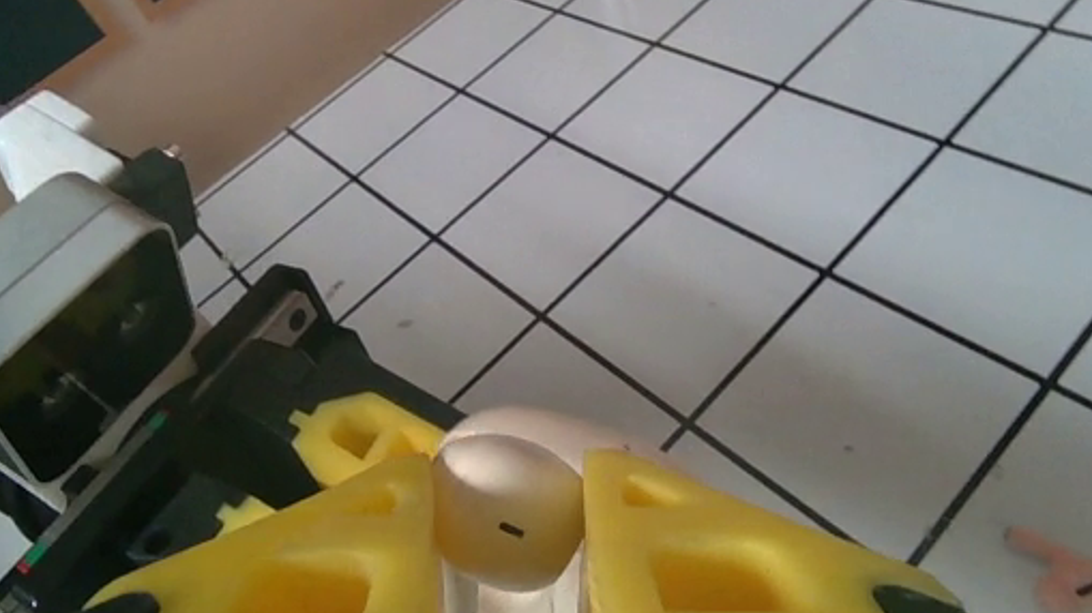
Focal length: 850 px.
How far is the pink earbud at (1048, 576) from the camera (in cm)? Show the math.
Physical size ≈ 2.0 cm
Edge pixels: (1037, 600), (1064, 547)
Size in pixels = √((1064 - 1037)² + (600 - 547)²) = 59 px
Depth = focal length · physical size / size in pixels = 850 · 2.0 / 59 = 28.8 cm
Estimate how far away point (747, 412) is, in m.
0.366
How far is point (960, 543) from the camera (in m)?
0.302
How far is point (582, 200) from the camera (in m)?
0.492
